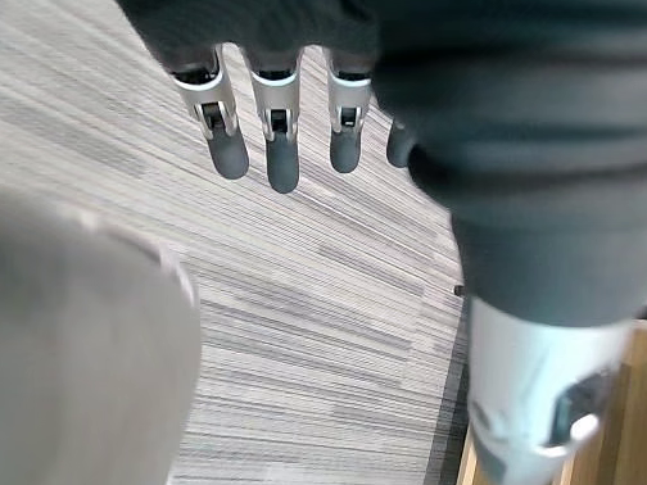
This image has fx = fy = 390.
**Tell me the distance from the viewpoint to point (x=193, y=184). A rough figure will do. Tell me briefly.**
Seen from the camera, point (x=193, y=184) lies at a depth of 56 centimeters.

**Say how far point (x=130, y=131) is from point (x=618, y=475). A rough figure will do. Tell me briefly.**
distance from point (x=130, y=131) to point (x=618, y=475) is roughly 95 centimeters

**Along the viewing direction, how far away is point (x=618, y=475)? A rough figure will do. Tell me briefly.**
Relative to the camera, point (x=618, y=475) sits at a depth of 67 centimeters.

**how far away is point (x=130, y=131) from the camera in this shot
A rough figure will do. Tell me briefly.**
The depth of point (x=130, y=131) is 51 centimeters.

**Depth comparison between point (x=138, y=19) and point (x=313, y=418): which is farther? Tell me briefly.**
Between point (x=138, y=19) and point (x=313, y=418), the more distant from the lens is point (x=313, y=418).

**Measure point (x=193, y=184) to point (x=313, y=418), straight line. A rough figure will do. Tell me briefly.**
Going straight from point (x=193, y=184) to point (x=313, y=418) covers 47 centimeters.

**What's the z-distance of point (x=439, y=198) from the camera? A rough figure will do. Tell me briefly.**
From the viewpoint of this photo, point (x=439, y=198) is 6 centimeters away.

